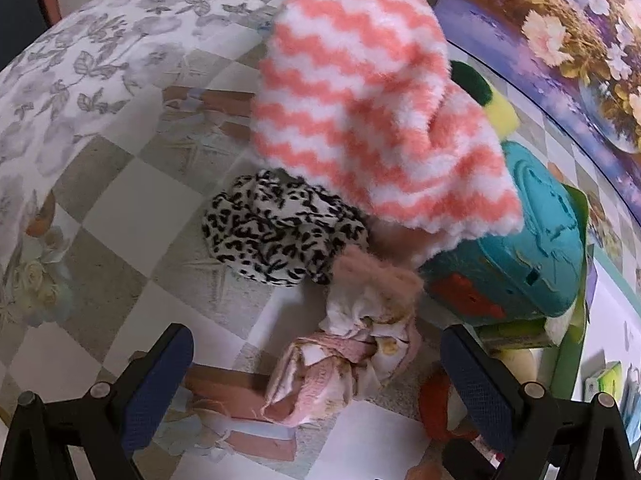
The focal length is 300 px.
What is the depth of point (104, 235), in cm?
15.6
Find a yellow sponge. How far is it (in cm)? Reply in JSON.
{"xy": [502, 112], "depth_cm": 11.1}
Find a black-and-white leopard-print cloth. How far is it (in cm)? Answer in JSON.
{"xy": [277, 229], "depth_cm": 15.0}
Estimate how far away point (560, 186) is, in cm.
12.6
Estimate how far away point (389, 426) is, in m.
0.15
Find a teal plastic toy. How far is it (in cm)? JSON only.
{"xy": [546, 249], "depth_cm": 10.7}
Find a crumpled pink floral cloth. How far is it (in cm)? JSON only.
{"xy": [346, 371], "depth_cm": 13.5}
